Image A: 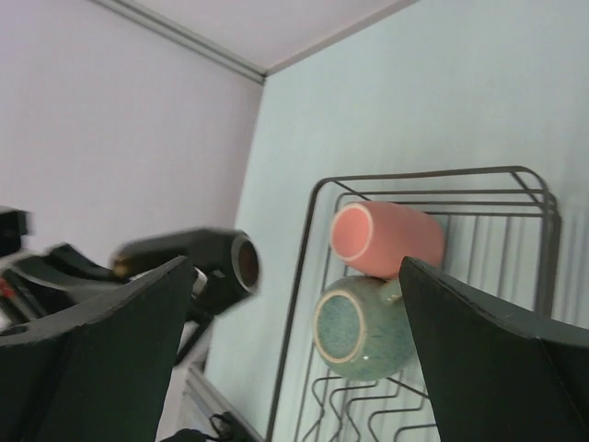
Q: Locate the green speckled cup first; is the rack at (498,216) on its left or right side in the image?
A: Right
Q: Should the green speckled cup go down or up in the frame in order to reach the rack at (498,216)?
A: Up
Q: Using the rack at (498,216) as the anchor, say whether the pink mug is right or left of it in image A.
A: Left
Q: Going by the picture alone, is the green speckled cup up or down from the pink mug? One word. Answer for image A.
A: Down
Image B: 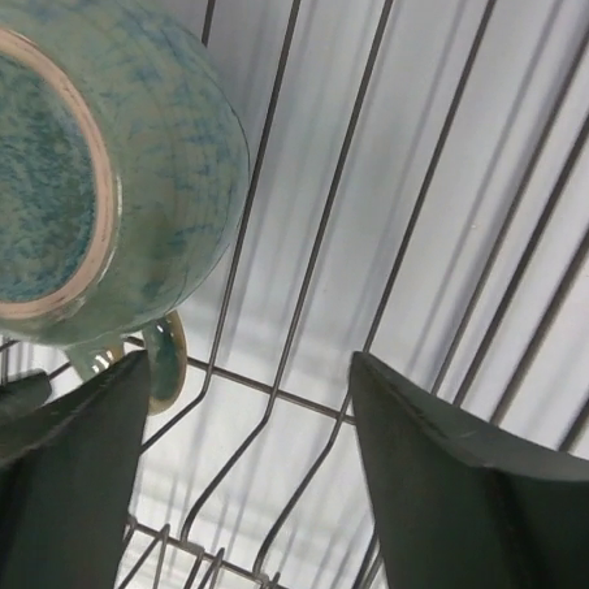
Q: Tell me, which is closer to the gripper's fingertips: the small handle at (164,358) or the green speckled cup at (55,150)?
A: The small handle
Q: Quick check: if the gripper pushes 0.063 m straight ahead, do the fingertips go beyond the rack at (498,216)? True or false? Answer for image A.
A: False
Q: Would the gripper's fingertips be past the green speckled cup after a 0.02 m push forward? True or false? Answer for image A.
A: False
